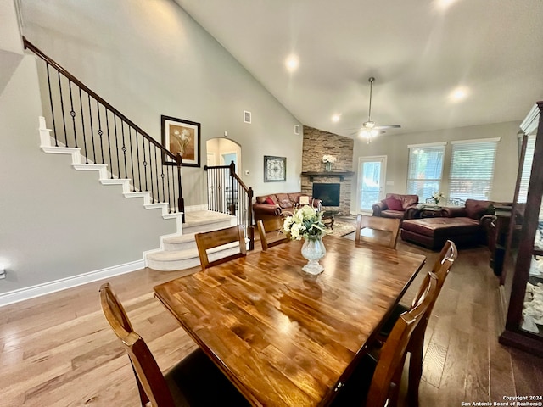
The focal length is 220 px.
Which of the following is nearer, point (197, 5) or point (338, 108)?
point (197, 5)

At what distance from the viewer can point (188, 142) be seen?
15.6 feet

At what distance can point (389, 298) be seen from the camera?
1.14 m

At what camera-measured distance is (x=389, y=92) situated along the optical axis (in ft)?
16.1

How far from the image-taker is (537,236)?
1.75 metres

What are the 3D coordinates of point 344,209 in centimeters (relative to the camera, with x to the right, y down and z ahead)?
(264, 20, 808)

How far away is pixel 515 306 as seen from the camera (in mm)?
1831

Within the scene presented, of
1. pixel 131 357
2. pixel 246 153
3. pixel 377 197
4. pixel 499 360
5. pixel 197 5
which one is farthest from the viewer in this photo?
pixel 377 197

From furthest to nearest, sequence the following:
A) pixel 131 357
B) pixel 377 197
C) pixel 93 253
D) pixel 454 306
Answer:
pixel 377 197
pixel 93 253
pixel 454 306
pixel 131 357

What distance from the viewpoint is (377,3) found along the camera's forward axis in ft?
10.2

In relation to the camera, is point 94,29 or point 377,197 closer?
point 94,29

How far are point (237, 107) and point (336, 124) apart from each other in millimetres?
3146

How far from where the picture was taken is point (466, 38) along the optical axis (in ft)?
10.7

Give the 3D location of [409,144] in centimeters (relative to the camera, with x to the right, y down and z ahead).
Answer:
(412, -176, 671)

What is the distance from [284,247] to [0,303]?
3.03 m

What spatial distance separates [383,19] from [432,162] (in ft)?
14.8

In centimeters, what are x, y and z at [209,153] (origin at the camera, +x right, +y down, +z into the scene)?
(-223, -180, 802)

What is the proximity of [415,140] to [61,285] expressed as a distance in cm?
828

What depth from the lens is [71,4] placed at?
11.1 feet

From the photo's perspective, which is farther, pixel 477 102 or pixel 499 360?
pixel 477 102

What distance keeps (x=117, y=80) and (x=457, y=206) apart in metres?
8.08

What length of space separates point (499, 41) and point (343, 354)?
15.7 feet

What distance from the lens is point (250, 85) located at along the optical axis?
19.1ft
